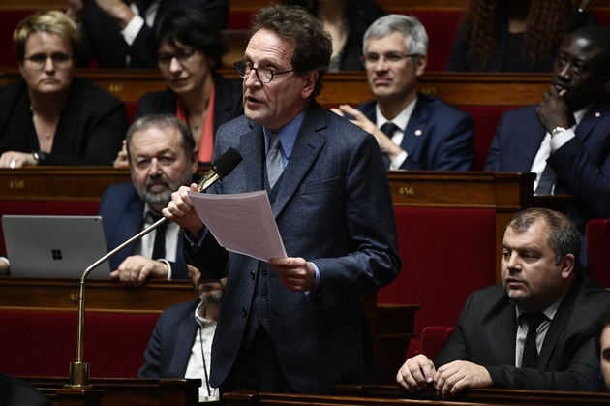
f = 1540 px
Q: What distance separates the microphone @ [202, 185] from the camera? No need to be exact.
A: 2.9 m
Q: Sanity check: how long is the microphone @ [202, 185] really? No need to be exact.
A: 0.6 m
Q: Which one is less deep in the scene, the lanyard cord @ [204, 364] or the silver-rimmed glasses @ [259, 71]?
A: The silver-rimmed glasses
